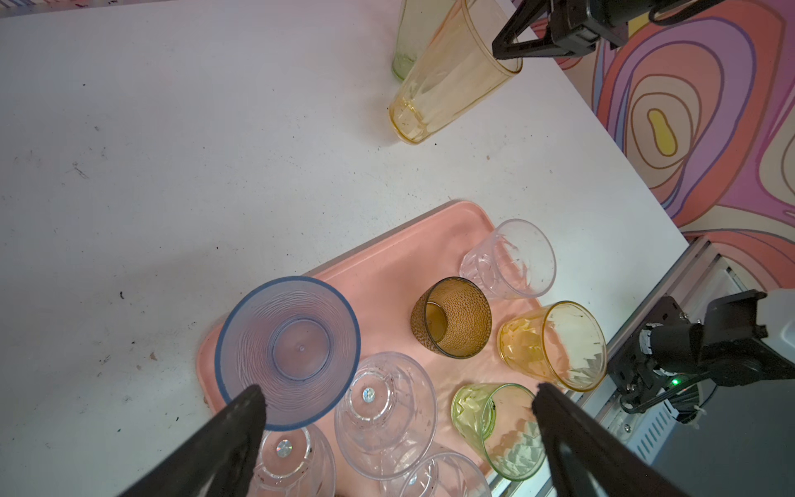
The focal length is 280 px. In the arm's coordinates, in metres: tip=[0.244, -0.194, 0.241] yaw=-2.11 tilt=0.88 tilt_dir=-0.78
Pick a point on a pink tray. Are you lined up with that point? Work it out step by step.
Pink tray: pixel (387, 258)
Where the gripper would land if lowered vertically: (336, 377)
Gap right in the image ≈ 0.053 m
Gap up in the image ≈ 0.128 m
Image right, in the arm's axes = (cos(yaw), sin(yaw)) = (cos(-2.11), sin(-2.11)) = (-0.513, -0.858)
Image up, in the arm's axes = (-sin(yaw), cos(yaw)) = (0.858, -0.513)
Move = gap right * image right + gap up * image up = 0.053 * (-0.513, -0.858) + 0.128 * (0.858, -0.513) = (0.083, -0.111) m
Goal = tip + move = (0.244, -0.194) + (0.083, -0.111) = (0.327, -0.305) m
Distance to move = sqrt(0.083^2 + (-0.111)^2) = 0.139 m
Lined up (within 0.02 m)? 0.139 >= 0.02, so no
